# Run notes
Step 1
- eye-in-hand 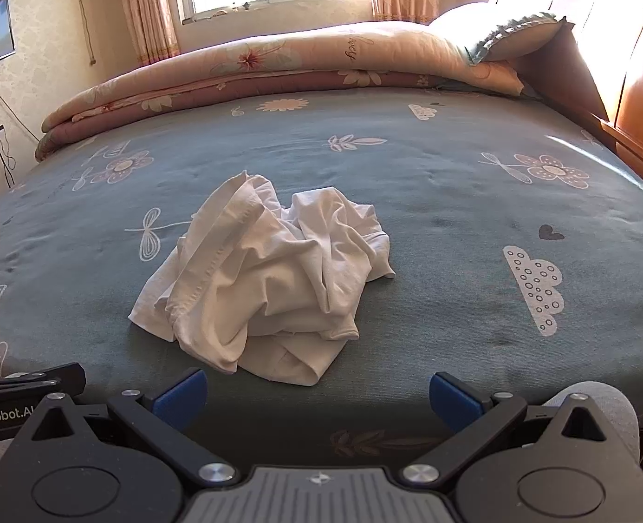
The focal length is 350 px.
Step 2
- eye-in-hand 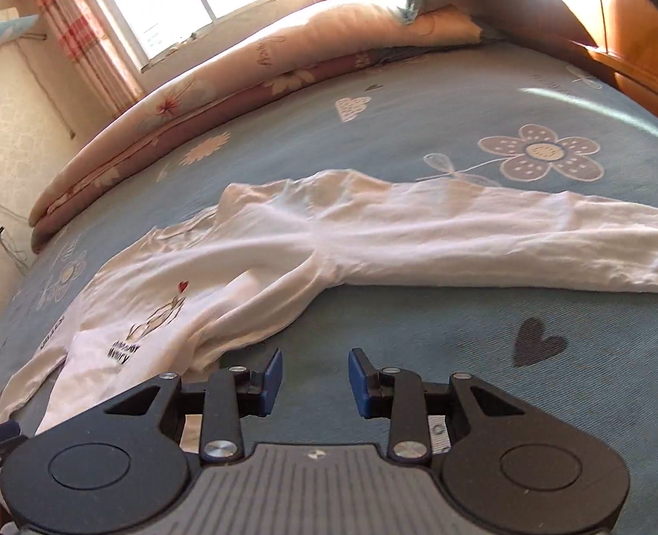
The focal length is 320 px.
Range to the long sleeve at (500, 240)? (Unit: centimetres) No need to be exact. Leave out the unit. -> 22
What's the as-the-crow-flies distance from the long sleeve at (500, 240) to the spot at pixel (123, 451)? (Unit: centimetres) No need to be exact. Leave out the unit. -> 26
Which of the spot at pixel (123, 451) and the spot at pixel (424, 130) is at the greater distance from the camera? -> spot at pixel (424, 130)
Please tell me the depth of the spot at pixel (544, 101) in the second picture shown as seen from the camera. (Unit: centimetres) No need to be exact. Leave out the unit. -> 37
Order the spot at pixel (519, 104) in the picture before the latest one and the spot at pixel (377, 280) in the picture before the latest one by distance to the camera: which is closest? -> spot at pixel (377, 280) in the picture before the latest one
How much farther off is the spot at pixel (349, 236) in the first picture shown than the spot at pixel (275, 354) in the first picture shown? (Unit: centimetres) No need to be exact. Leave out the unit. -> 6
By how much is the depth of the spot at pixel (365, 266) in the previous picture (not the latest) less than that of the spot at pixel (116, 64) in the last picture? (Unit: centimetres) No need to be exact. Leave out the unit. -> 137
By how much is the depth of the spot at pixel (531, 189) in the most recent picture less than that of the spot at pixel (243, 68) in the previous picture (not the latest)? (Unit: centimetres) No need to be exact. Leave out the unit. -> 74
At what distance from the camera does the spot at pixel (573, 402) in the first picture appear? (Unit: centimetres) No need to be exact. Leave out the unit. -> 7
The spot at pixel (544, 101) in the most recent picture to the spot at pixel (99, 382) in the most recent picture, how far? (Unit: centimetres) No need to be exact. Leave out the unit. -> 69
